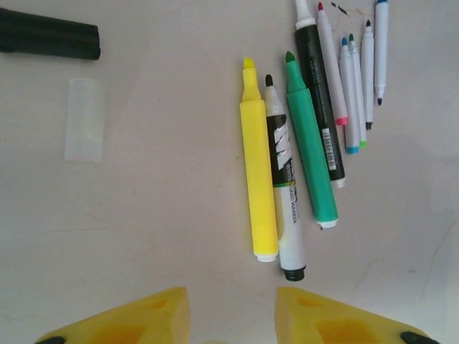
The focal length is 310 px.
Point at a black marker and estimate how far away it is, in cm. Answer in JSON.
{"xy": [319, 91], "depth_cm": 21.3}
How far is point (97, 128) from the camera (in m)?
0.148
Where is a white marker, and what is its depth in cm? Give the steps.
Position in the image: (285, 202)
Edge pixels: (277, 91), (294, 280)
Size in pixels = √((294 - 277)² + (280 - 91)²) = 190 px
Actual size ≈ 12.3 cm
Distance = focal length × actual size / size in pixels = 310 × 12.3 / 190 = 20.1 cm
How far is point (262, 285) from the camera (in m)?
0.206
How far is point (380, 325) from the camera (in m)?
0.066
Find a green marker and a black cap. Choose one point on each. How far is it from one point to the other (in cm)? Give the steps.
Green marker: pixel (310, 146), depth ≈ 20.9 cm
Black cap: pixel (47, 35), depth ≈ 12.6 cm
Gap in the image plane ≈ 13.3 cm
Depth gap = 20.9 - 12.6 = 8.3 cm
Straight-line distance = √(gap in the image plane² + depth gap²) = √(13.3² + 8.3²) = 15.7 cm
